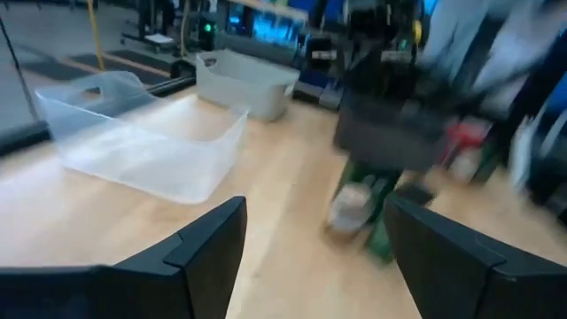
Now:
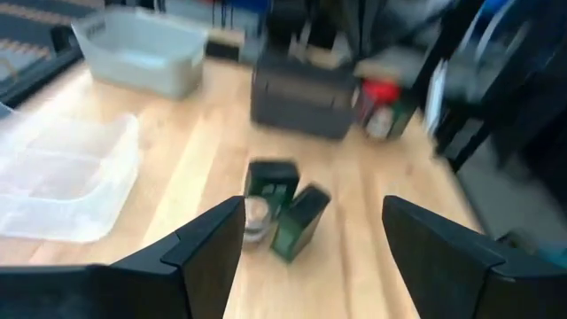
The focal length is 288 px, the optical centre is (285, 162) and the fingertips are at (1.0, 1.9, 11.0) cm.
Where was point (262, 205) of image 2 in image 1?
[362, 192]
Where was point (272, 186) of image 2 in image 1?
[373, 177]
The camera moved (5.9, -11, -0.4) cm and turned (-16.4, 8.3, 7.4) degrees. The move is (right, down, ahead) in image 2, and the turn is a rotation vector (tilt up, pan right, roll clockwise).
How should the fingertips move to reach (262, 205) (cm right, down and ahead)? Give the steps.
Match in image 1: (362, 192)
Lens distortion: small
Corrected for the turn = (362, 192) rotated by (16.4, -8.3, -7.4) degrees = (317, 102)
Shift in y = 102 - 205 = -103 px
Pixels from centre = 102 - 162 = -60 px
Depth = (focal length · move down - pixels from centre · move ahead) / shift = (288 · (-11) - (-60) · (-0.4)) / (-103) = (-3168 - 24) / (-103) = -3192 / (-103) = 31.0 cm
Right of the camera = (x - centre x) · depth / focal length = (262 - 285) · 31.0 / 288 = -2.5 cm
Down from the camera = (y - centre y) · depth / focal length = (205 - 162) · 31.0 / 288 = 4.6 cm
Offset = (right, down, depth) - fingertips = (-2.5, 4.6, 31.0) - (1.0, 1.9, 11.0) = (-3.5, 2.7, 20.0) cm
Would closing now pinch that exact spot? no
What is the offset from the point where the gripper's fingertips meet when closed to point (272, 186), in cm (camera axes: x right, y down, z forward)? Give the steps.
Match in image 1: (373, 177)
Lens distortion: small
Corrected for the turn = (373, 177) rotated by (16.4, -8.3, -7.4) degrees = (327, 85)
Shift in y = 85 - 186 = -101 px
Pixels from centre = 85 - 162 = -77 px
Depth = (focal length · move down - pixels from centre · move ahead) / shift = (288 · (-11) - (-77) · (-0.4)) / (-101) = (-3168 - 30.8) / (-101) = -3198.8 / (-101) = 31.7 cm
Right of the camera = (x - centre x) · depth / focal length = (272 - 285) · 31.7 / 288 = -1.4 cm
Down from the camera = (y - centre y) · depth / focal length = (186 - 162) · 31.7 / 288 = 2.6 cm
Offset = (right, down, depth) - fingertips = (-1.4, 2.6, 31.7) - (1.0, 1.9, 11.0) = (-2.4, 0.7, 20.7) cm
Would closing now pinch that exact spot? no
